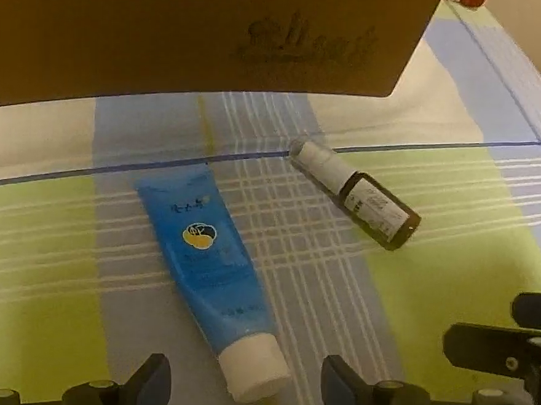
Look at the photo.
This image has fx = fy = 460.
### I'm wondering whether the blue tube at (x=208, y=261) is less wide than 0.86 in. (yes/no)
no

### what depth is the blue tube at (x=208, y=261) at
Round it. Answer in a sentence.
Relative to the camera, the blue tube at (x=208, y=261) sits at a depth of 23 cm.

